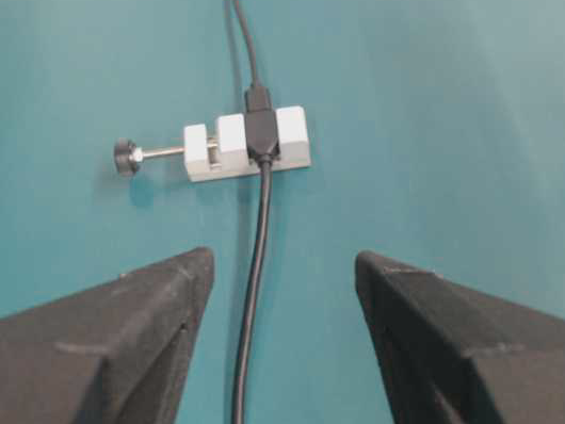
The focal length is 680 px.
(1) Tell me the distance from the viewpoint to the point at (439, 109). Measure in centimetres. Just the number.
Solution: 37.5
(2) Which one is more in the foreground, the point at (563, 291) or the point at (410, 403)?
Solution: point at (410, 403)
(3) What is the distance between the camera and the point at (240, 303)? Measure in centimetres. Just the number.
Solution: 31.6
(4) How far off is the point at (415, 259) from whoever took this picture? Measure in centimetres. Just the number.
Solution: 32.3
